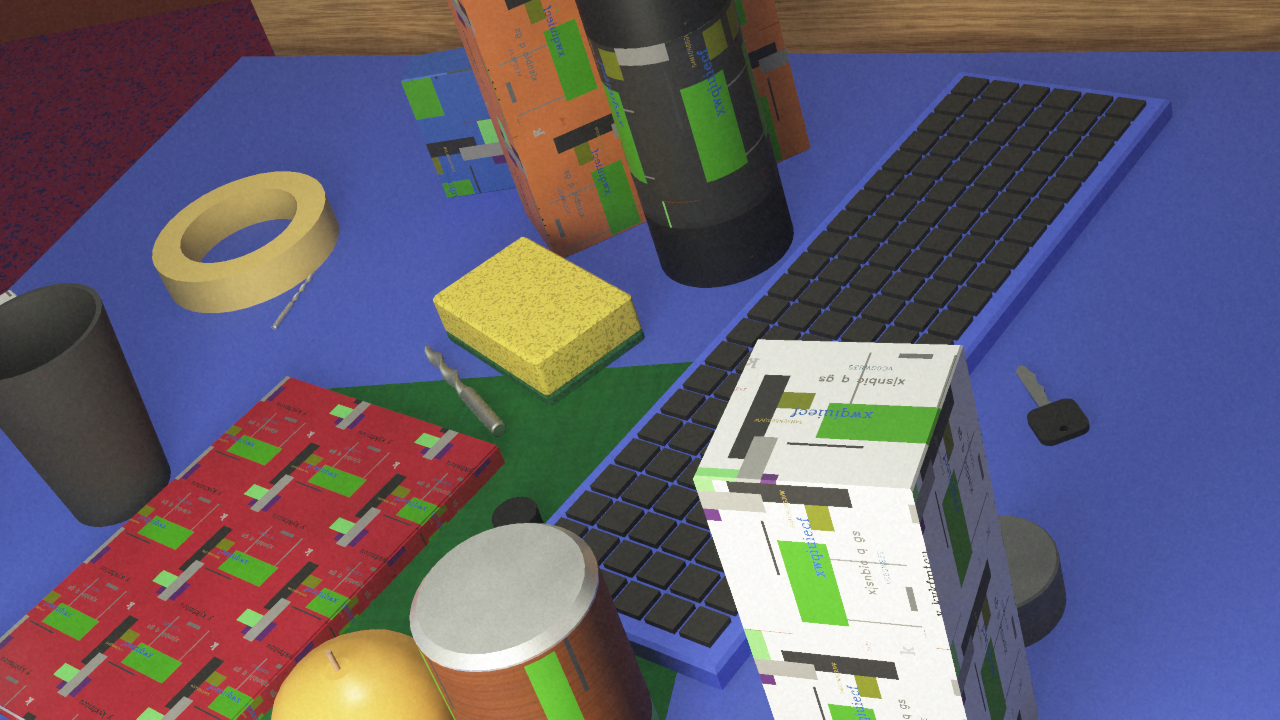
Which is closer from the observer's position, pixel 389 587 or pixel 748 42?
pixel 389 587

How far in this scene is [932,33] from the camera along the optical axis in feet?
3.77

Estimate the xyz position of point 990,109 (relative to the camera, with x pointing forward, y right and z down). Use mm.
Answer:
(1010, 194, -139)

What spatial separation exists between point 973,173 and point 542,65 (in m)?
0.24

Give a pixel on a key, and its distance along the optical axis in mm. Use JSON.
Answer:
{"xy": [1052, 415], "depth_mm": 830}

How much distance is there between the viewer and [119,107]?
135.35 inches

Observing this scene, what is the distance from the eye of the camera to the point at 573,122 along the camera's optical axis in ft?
3.27

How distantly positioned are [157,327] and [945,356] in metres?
0.64

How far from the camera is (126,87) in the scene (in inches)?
137.73

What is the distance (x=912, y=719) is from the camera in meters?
0.62

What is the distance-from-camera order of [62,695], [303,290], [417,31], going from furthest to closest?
[417,31], [303,290], [62,695]

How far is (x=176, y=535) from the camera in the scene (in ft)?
3.01

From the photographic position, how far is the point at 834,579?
58.8cm

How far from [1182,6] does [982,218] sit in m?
0.23

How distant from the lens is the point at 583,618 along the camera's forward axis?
664 mm

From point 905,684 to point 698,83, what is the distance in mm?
387

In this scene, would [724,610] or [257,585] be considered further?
[257,585]

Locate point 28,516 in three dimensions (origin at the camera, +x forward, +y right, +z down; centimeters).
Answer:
(98.6, -33.0, 8.4)
